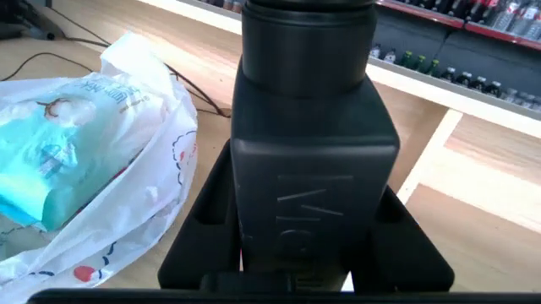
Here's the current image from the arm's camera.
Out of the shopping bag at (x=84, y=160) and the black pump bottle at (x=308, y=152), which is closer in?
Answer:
black pump bottle
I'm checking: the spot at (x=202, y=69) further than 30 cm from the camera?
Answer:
yes
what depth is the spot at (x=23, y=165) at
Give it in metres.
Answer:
0.214
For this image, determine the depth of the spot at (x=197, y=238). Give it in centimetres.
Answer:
7.3
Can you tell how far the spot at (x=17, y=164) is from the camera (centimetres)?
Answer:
21.3
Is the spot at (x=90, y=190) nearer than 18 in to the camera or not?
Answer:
yes
